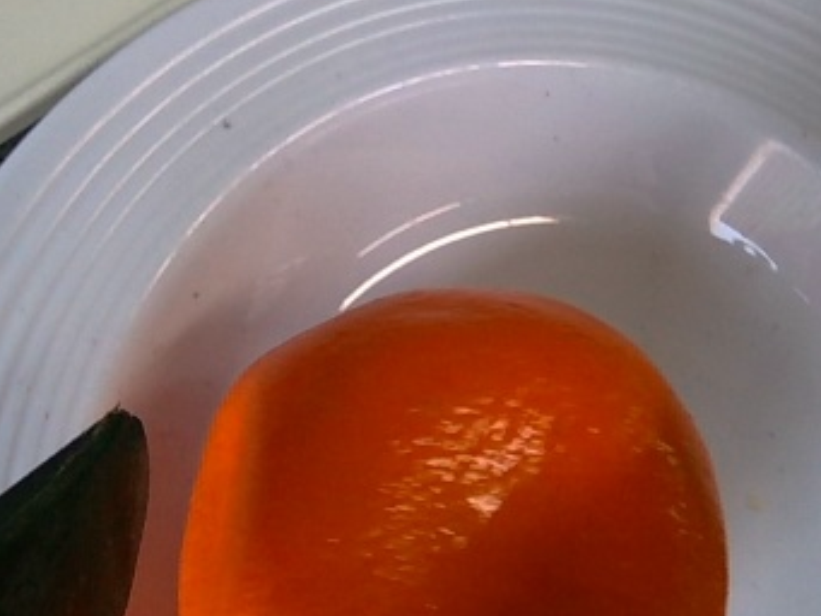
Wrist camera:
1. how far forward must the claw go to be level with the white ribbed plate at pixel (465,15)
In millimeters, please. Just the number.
91
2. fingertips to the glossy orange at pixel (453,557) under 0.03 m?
Yes
